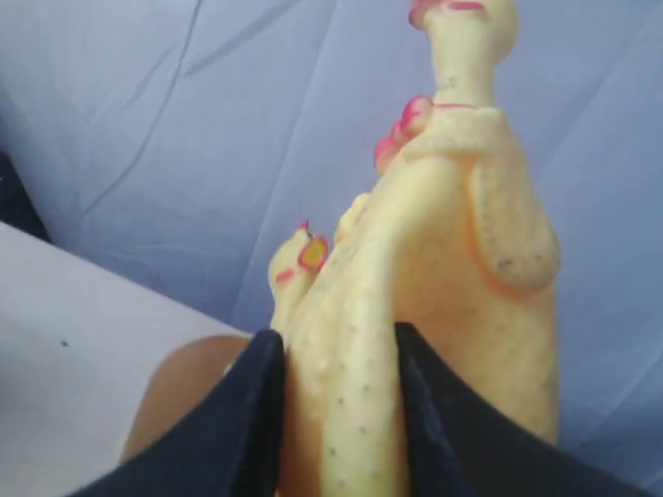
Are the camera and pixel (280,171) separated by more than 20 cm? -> Yes
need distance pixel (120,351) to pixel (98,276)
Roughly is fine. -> Around 10 cm
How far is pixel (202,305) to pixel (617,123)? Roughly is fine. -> Around 54 cm
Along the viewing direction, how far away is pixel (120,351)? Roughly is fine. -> Around 48 cm
